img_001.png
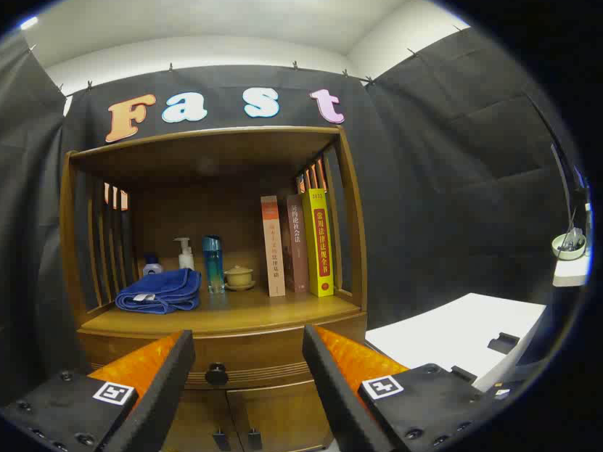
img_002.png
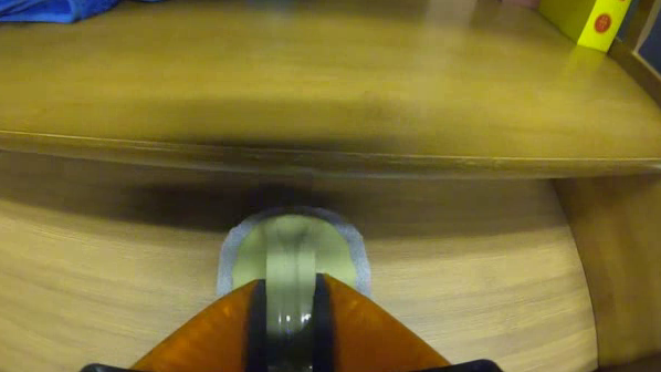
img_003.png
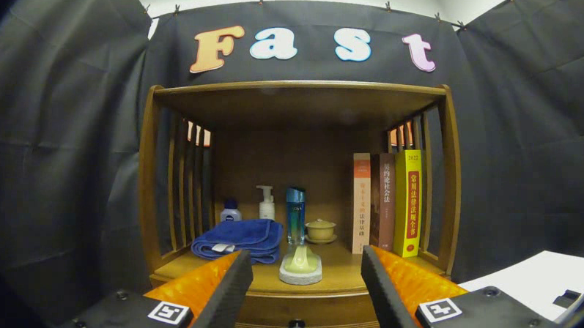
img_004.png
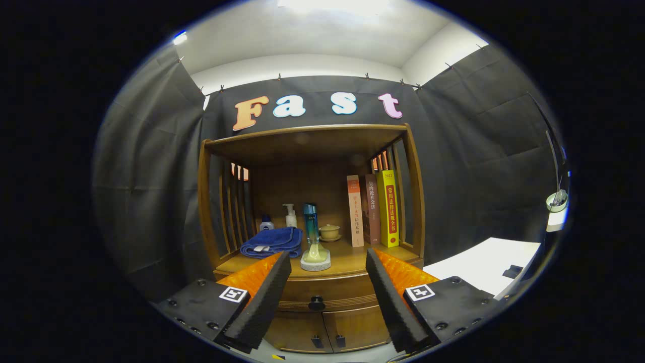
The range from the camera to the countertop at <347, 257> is 0.450 m.
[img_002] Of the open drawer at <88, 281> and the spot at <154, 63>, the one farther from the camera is the open drawer at <88, 281>.
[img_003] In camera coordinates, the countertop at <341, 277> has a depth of 0.411 m.
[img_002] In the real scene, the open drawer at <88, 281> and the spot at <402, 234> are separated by 0.204 m, point to point.
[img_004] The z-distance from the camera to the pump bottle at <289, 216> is 0.687 m.
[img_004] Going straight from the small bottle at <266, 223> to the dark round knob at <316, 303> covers 0.467 m.
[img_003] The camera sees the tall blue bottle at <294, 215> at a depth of 0.689 m.
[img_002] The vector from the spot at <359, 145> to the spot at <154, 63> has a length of 0.101 m.
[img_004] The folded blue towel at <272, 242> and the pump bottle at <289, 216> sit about 0.209 m from each other.
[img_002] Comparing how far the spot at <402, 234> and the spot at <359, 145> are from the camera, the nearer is the spot at <359, 145>.
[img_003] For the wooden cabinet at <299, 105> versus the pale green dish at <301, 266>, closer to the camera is the pale green dish.
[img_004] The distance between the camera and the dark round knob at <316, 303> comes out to 0.297 m.
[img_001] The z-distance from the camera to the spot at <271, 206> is 0.603 m.
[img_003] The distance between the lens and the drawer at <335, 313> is 0.341 m.
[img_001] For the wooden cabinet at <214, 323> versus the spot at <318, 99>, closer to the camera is the wooden cabinet at <214, 323>.
